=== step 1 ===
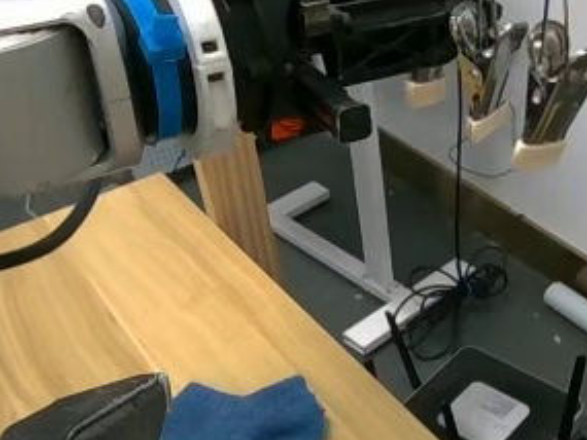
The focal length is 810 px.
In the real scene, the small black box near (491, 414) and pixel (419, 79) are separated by 83 cm, point to point.
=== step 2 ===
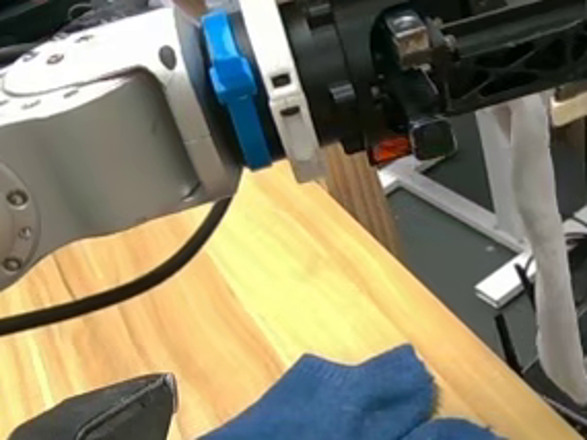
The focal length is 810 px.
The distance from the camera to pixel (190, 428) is 47 cm.
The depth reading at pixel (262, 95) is 25 cm.
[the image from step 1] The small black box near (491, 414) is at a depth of 105 cm.
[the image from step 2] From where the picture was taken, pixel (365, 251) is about 55 cm away.
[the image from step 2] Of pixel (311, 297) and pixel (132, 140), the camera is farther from pixel (311, 297).
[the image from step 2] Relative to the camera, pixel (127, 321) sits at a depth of 57 cm.
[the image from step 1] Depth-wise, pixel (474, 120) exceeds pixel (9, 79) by 7 cm.
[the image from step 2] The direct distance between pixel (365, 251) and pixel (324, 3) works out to 32 cm.
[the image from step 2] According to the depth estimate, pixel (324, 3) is 24 cm from the camera.
